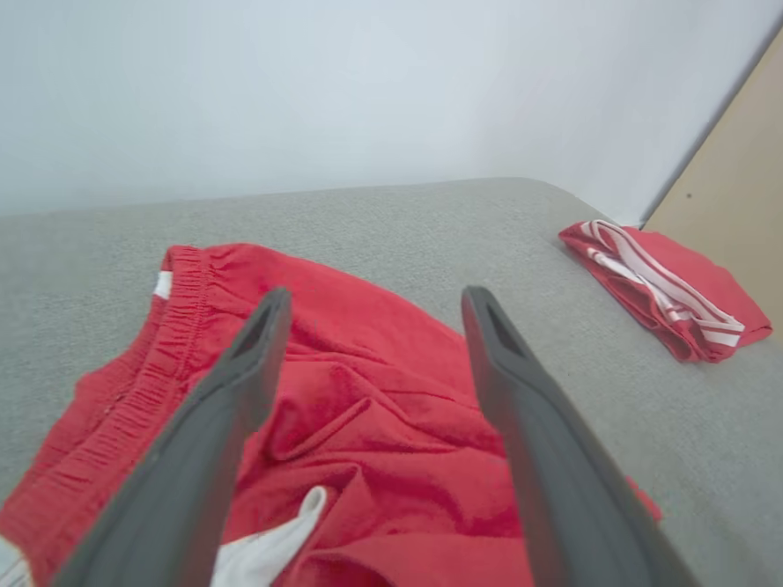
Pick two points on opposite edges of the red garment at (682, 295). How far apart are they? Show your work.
True span ≈ 14.8 cm
Endpoints: (610, 223), (735, 348)
Span in pixels = sqrt((735 - 610)^2 + (348 - 223)^2) = 177 px
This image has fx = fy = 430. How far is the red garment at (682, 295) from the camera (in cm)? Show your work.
Distance from the camera = focal length * true span / span in pixels = 430 * 14.8 / 177 = 36.0 cm
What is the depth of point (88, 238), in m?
0.290
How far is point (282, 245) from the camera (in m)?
0.344
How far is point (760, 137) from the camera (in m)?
0.952
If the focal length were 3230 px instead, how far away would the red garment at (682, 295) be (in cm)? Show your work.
Distance from the camera = focal length * true span / span in pixels = 3230 * 14.8 / 177 = 270.1 cm
